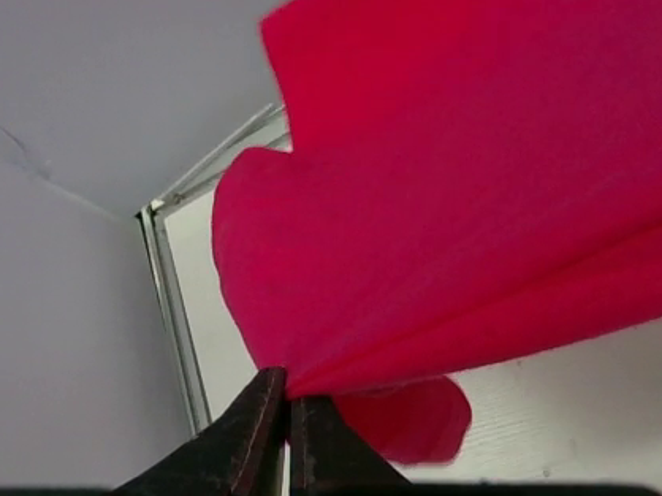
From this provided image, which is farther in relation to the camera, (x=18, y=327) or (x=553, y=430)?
(x=18, y=327)

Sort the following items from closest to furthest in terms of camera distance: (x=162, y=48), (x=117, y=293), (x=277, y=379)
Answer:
(x=277, y=379), (x=162, y=48), (x=117, y=293)

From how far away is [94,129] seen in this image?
58.5 centimetres

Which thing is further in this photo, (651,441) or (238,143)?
(238,143)

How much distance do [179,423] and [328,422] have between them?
586 millimetres

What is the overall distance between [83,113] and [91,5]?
12.0 cm

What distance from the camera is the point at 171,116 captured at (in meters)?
0.60

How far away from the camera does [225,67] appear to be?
0.57m

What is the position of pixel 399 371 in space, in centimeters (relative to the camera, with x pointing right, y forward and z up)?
(1.5, 13.7, -2.8)

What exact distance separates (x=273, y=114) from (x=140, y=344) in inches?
10.94

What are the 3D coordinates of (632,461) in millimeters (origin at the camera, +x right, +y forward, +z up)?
(214, 429, -151)

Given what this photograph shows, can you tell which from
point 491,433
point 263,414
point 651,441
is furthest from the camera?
point 491,433

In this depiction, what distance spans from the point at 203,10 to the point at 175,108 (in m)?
0.12

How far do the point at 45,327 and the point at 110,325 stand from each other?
0.286ft

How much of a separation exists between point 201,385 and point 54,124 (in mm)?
282

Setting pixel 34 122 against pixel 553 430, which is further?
pixel 34 122

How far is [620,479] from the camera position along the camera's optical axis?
42.9 cm

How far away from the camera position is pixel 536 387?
1.547 feet

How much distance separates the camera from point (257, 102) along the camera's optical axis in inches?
24.64

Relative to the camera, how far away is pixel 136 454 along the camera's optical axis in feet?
1.87

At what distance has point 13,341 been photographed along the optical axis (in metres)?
0.50

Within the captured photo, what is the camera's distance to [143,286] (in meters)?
0.70

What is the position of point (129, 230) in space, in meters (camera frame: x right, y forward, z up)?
(-0.239, 0.729, 0.020)
